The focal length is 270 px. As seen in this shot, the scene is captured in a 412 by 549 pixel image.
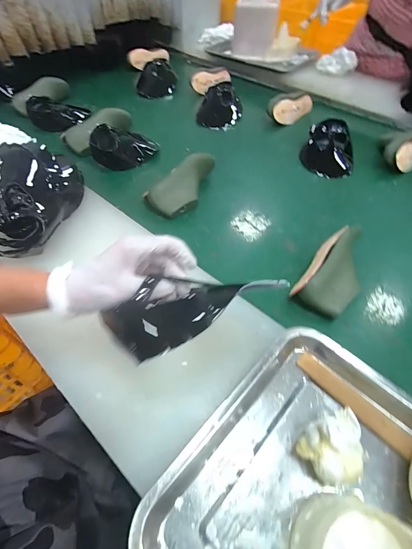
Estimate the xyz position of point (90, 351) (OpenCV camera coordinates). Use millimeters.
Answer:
(-142, 95, 336)

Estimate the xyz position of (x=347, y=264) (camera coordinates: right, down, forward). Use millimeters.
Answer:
(229, -16, 440)

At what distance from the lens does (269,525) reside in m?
0.245

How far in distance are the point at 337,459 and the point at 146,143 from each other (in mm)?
756

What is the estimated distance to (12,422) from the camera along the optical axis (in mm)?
383

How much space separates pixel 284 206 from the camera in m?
0.628

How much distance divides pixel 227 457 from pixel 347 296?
0.291 meters

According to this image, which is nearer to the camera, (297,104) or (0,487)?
(0,487)

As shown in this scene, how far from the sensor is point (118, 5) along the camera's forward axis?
0.961 m

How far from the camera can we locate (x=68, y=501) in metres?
0.317

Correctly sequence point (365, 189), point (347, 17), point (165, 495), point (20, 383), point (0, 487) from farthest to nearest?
point (347, 17), point (365, 189), point (20, 383), point (0, 487), point (165, 495)

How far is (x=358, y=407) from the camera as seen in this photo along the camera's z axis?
0.308m

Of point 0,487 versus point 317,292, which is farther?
point 317,292

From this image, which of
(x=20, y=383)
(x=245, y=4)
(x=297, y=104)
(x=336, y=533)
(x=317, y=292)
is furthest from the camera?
(x=245, y=4)

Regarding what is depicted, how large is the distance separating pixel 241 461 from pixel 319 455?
7.6 cm

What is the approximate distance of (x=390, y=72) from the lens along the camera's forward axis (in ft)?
2.947

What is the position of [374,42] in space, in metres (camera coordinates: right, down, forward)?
(0.536, -0.736, 0.863)

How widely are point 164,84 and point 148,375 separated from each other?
3.239 feet

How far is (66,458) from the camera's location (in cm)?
36.6

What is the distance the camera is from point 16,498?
0.292 meters

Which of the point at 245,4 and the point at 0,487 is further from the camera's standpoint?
the point at 245,4

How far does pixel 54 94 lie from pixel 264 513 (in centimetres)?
120.9

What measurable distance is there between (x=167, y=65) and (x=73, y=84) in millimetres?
330
